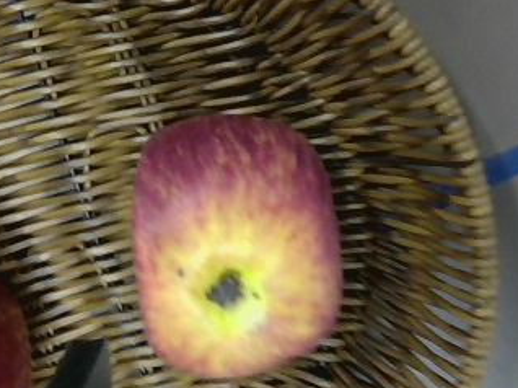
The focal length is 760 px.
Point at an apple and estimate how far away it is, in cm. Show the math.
Location: (237, 229)
Edges: (223, 115), (249, 376)
Size in pixels = sqrt((249 - 223)**2 + (376 - 115)**2) = 262 px
True size ~ 7.7 cm
Distance = focal length * true size / size in pixels = 760 * 7.7 / 262 = 22.3 cm
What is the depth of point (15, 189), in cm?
26.7
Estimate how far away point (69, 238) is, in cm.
27.1
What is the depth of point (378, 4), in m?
0.217
